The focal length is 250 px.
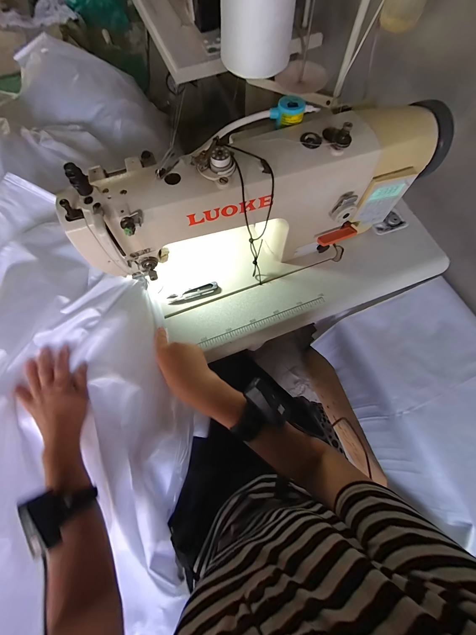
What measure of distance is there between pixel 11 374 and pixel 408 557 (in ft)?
1.890

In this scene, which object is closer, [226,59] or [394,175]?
[394,175]

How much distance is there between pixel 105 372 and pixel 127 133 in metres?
1.228

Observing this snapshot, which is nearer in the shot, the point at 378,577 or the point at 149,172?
the point at 378,577

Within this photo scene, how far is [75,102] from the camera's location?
3.791 feet

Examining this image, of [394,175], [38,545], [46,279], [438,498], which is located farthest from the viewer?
[438,498]

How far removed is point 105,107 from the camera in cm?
114.4

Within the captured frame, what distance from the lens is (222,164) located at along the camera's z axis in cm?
32.0

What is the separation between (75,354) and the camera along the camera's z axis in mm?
456

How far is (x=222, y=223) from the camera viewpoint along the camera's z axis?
367mm

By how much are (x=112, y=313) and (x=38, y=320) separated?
0.119 meters

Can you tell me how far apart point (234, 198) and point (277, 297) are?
22.9 cm

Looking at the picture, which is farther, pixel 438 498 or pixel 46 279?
pixel 438 498

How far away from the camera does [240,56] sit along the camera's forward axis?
598 millimetres

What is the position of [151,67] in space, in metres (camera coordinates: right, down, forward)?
(-0.613, -1.764, 1.756)

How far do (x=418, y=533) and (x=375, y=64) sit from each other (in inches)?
43.49

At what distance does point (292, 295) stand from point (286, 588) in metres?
0.417

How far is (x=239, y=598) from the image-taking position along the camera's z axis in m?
0.241

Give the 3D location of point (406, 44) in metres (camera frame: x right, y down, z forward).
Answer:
(0.459, -0.741, 0.676)

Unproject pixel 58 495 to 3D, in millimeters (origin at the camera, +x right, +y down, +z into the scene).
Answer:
(-248, 246, 344)

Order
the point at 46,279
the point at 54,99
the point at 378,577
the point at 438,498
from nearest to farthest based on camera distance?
1. the point at 378,577
2. the point at 46,279
3. the point at 438,498
4. the point at 54,99

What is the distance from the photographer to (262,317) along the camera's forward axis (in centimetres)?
49.8

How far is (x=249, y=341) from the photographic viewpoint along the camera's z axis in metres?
0.495
